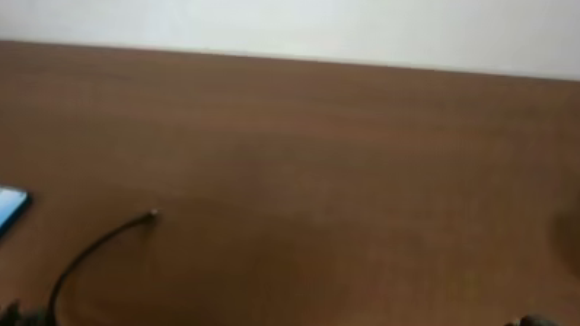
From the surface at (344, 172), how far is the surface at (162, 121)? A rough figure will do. 23 centimetres
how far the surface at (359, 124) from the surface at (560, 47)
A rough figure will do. 24 centimetres
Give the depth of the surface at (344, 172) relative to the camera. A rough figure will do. 47 centimetres
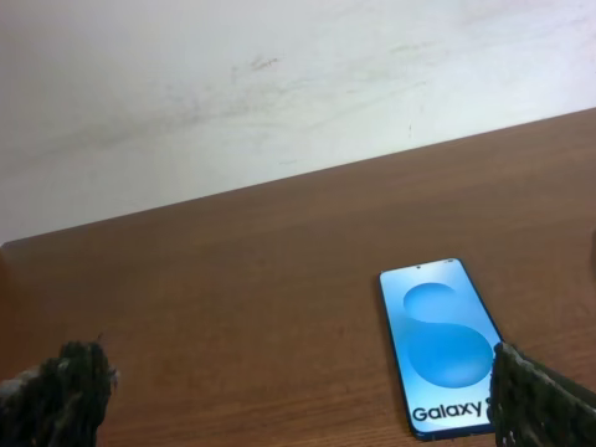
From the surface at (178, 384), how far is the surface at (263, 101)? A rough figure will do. 40 centimetres
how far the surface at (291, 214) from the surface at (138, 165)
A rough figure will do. 27 centimetres
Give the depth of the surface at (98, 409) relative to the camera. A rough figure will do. 9 centimetres
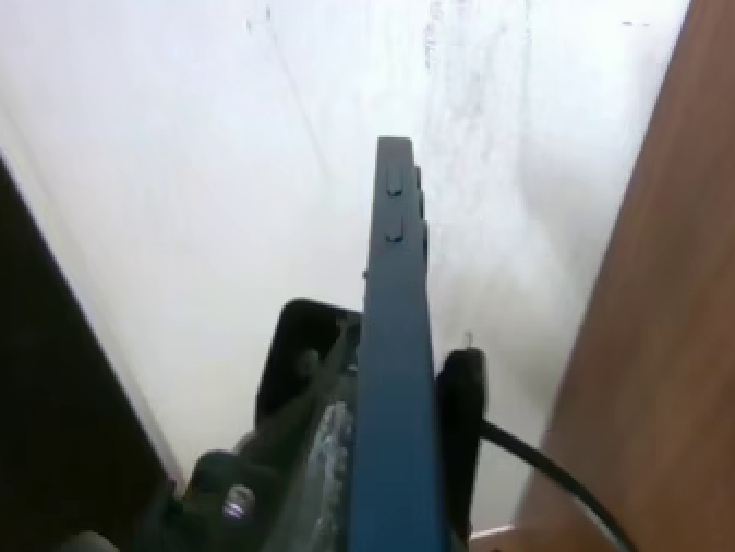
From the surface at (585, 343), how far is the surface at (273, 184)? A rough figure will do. 32 centimetres
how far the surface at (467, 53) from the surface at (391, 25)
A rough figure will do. 5 centimetres
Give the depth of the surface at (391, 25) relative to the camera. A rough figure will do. 37 centimetres
